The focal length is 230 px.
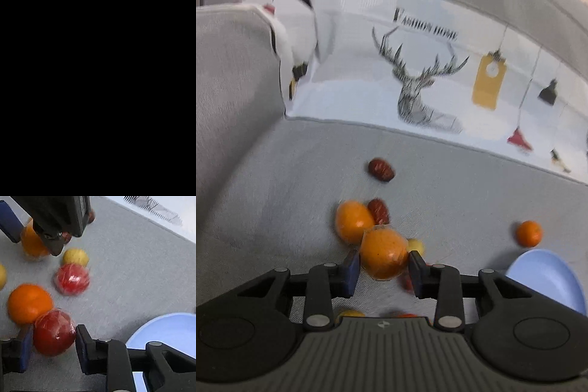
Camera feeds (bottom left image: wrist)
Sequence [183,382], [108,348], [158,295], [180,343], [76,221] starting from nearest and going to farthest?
[183,382] → [108,348] → [76,221] → [180,343] → [158,295]

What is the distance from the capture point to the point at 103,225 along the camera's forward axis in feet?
1.064

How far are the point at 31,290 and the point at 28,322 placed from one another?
1.02 inches

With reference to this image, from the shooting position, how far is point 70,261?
0.234 metres

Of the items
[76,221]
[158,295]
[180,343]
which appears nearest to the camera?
[76,221]

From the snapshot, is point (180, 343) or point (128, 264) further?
point (128, 264)

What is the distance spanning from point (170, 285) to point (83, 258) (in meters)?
0.123

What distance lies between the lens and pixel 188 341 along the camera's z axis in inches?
8.90

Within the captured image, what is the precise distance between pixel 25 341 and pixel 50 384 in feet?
0.235

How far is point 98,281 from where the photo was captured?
0.249 metres

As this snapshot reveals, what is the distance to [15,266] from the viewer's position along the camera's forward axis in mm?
223

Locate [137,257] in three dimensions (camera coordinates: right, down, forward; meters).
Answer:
(0.054, -0.047, 0.302)

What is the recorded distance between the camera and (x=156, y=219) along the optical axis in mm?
393

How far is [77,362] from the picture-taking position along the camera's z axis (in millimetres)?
183

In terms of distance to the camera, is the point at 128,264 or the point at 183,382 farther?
the point at 128,264

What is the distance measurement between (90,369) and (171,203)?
0.429 meters

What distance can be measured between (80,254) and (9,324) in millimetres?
103

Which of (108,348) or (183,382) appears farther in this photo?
(108,348)

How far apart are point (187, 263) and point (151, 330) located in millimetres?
175

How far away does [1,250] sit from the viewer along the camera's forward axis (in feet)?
0.758

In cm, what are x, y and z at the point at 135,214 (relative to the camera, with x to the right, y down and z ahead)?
(7.0, -13.7, 38.5)

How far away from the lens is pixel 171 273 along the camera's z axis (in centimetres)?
30.4

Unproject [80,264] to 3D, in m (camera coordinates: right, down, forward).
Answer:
(-0.017, -0.028, 0.225)
